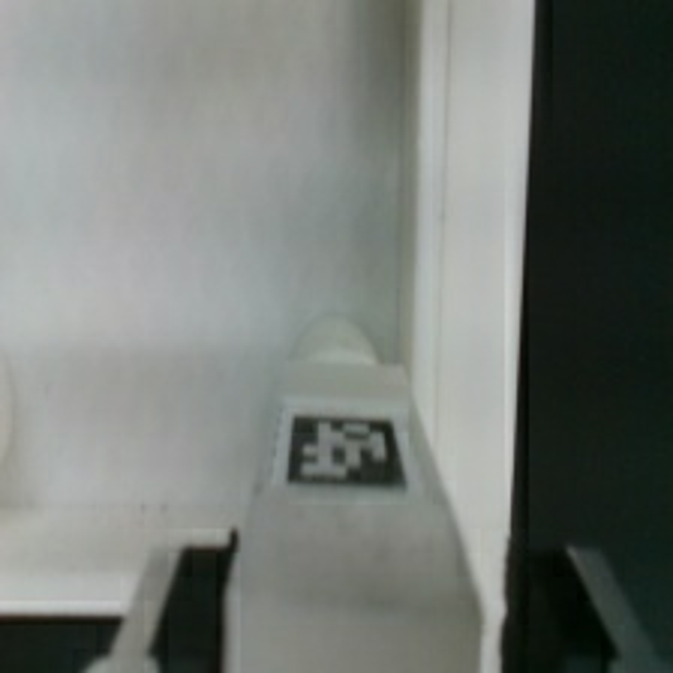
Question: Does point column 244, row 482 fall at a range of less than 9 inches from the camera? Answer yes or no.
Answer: Yes

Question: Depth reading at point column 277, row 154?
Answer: I'd say 5.5 inches.

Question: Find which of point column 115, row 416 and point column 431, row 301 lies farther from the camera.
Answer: Looks like point column 115, row 416.

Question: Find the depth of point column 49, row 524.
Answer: Depth: 5.5 inches.

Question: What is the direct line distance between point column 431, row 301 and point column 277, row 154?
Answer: They're about 2.1 inches apart.

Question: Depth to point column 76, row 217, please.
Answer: I'd estimate 5.4 inches.

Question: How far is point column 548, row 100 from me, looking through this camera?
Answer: Depth: 5.6 inches.

